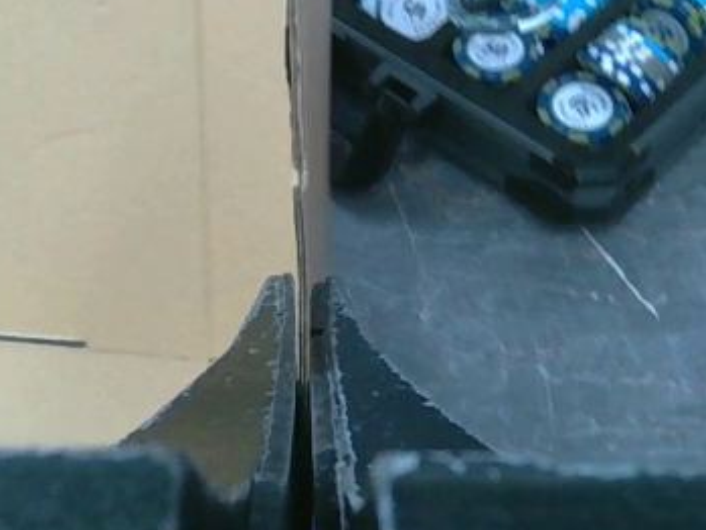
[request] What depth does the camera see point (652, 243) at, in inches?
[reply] 16.3
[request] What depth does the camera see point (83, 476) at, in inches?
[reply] 1.3
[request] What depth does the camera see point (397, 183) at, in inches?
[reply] 17.7
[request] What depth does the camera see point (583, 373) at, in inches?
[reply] 15.1
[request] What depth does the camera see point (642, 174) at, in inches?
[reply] 15.6
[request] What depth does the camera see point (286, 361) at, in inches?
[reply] 4.1
